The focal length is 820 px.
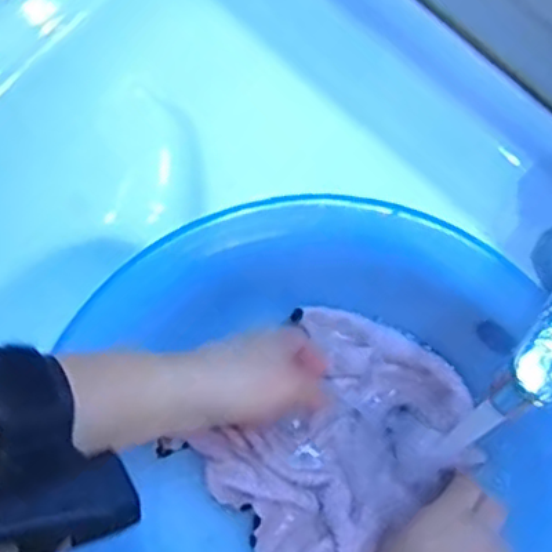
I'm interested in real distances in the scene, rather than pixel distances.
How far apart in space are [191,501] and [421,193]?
265 millimetres

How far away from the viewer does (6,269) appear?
21.03 inches

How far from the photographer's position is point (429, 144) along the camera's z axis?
539 mm

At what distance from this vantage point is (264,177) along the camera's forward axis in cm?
54.4

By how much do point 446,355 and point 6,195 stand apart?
318 millimetres

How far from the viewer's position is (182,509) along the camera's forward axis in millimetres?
566

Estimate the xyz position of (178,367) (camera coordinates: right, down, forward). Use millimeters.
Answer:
(-49, 47, 415)

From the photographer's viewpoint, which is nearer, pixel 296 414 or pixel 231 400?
pixel 231 400

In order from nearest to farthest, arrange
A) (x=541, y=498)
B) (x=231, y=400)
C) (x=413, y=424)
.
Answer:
(x=231, y=400) < (x=541, y=498) < (x=413, y=424)

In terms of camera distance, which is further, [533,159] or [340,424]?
[340,424]

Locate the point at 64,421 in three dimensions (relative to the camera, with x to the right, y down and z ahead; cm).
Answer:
(-9.4, 6.5, 36.7)

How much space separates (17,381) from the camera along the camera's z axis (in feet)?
1.207

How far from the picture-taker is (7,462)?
0.353m

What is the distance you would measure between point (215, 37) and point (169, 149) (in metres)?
0.085

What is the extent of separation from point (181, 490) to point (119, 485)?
219mm

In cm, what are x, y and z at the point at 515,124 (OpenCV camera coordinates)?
(15.4, -9.7, 52.4)

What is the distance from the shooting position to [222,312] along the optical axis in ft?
1.823

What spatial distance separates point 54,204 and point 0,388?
20.0 cm

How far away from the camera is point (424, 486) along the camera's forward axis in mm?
554

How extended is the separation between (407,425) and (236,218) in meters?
0.194

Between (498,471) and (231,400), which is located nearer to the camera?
(231,400)

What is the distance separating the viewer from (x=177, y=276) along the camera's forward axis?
1.679 ft

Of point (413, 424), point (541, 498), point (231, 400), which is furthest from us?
point (413, 424)
